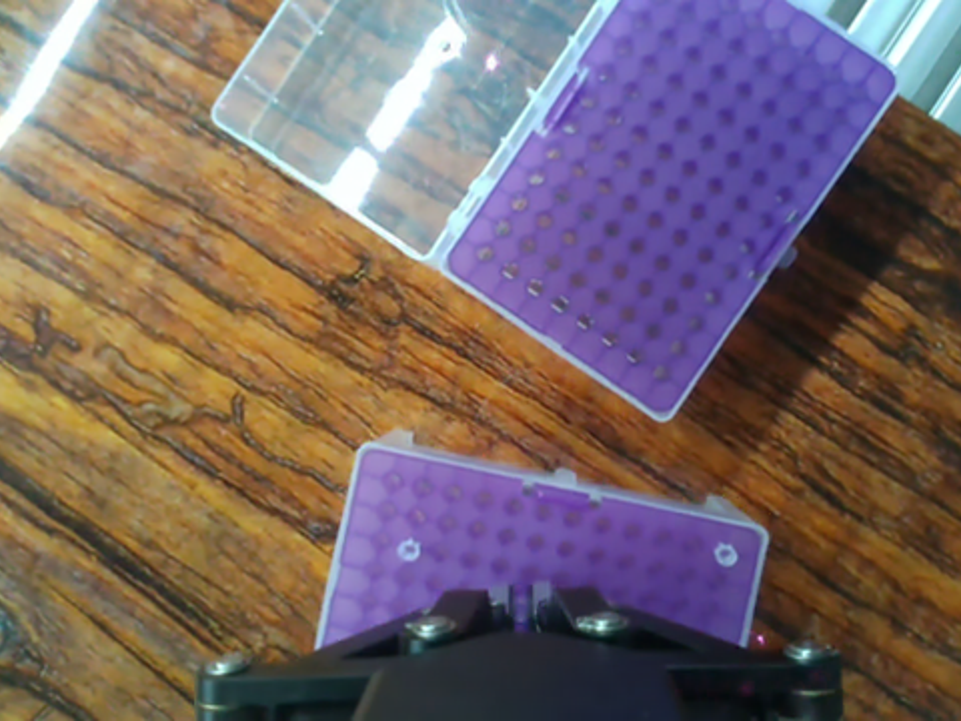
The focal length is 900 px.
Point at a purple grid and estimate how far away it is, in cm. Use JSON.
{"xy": [643, 213], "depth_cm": 26.2}
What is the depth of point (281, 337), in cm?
30.8
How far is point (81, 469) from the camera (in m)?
0.310
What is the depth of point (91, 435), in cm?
30.9
